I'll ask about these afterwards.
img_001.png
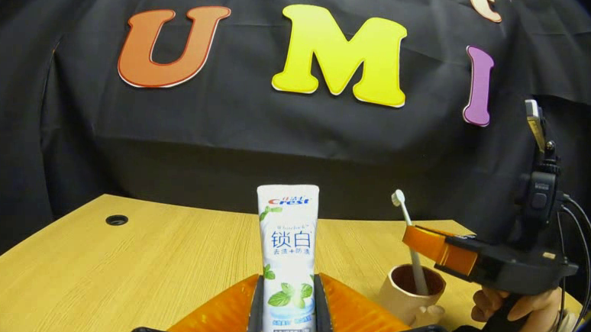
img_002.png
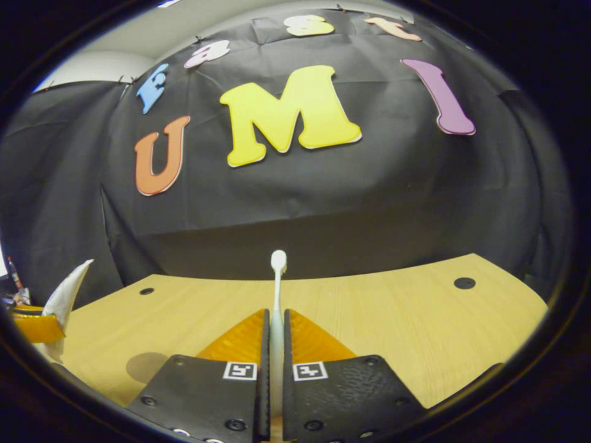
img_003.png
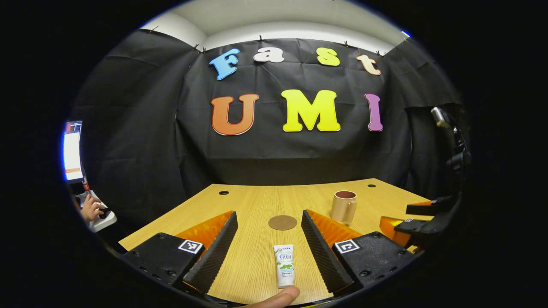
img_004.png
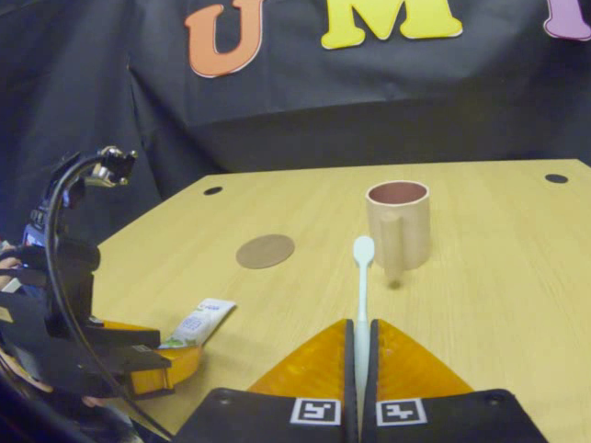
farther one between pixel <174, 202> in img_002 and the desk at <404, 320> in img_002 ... pixel <174, 202> in img_002
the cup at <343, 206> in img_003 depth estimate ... 334 mm
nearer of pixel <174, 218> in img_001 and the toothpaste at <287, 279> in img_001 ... the toothpaste at <287, 279> in img_001
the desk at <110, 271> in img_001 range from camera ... 251 mm
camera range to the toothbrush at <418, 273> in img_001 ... 213 mm
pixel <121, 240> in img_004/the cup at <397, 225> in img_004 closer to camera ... the cup at <397, 225> in img_004
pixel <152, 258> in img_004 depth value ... 506 mm
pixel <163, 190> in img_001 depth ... 548 mm
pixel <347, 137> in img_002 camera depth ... 417 mm
